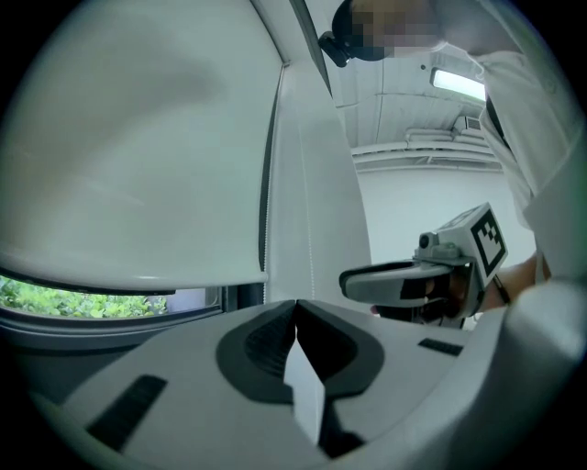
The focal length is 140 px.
For this image, is the point at (271, 267) less than 10 centimeters away from the camera? Format: JSON
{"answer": false}
Estimate, in the real 3D scene, the distance from the point at (256, 288) to the point at (372, 191). In cm, please. Format: JSON
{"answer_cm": 211.4}
How do the point at (372, 191) and the point at (332, 219) compare, which is closer to the camera? Format: JSON
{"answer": "point at (332, 219)"}
What's the distance from my viewpoint to the point at (256, 288) in cm? Format: JSON
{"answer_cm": 27.9}
